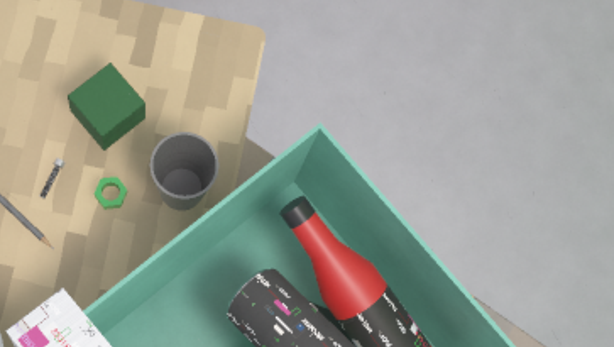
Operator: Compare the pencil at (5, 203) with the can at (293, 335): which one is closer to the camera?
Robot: the can
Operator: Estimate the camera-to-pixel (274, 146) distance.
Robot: 2.29 metres
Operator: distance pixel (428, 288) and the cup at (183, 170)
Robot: 0.31 metres
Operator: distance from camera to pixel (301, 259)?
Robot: 1.36 metres
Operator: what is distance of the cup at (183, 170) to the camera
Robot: 1.37 metres
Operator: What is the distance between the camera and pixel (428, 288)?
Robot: 1.23 metres
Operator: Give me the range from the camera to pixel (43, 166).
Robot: 1.35 metres
